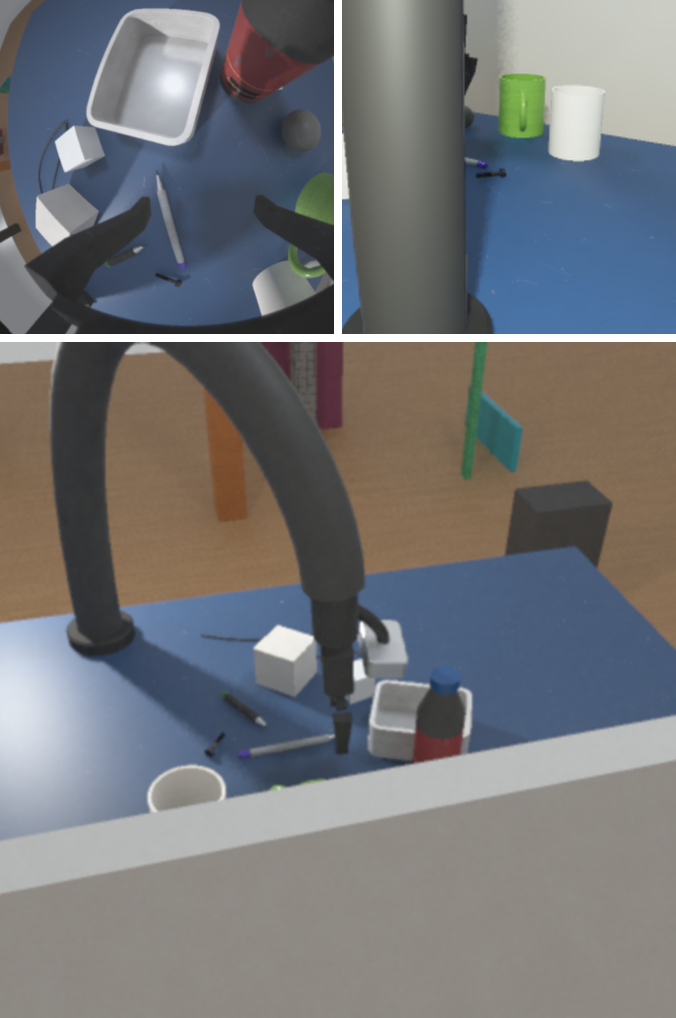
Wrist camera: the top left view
the surface at column 181, row 299 depth from viewpoint (centimetres): 19.1
the surface at column 64, row 54 depth from viewpoint (centimetres): 15.8
the surface at column 44, row 142 depth from viewpoint (centimetres): 18.7
the cube at column 79, row 148 depth from viewpoint (centimetres): 13.1
the tray at column 155, row 75 depth from viewpoint (centimetres): 13.6
the surface at column 254, row 306 depth from viewpoint (centimetres): 17.2
the bolt at column 177, row 281 z-depth (centimetres): 17.5
